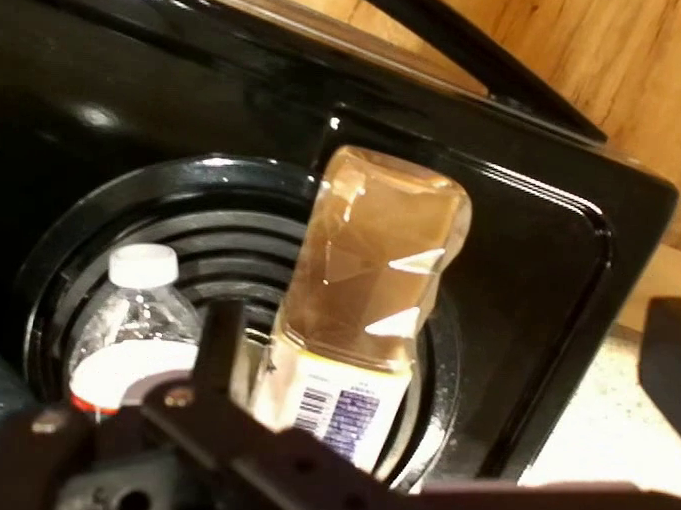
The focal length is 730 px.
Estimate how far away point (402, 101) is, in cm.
33.7
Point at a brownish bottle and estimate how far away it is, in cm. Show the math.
Position in the image: (389, 221)
Edges: (292, 279), (420, 328)
Apparent span = √((420 - 292)² + (328 - 279)²) = 137 px
Actual span ≈ 6.0 cm
Depth = focal length · actual span / apparent span = 730 · 6.0 / 137 = 32.0 cm
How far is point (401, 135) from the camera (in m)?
0.34
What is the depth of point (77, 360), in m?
0.33
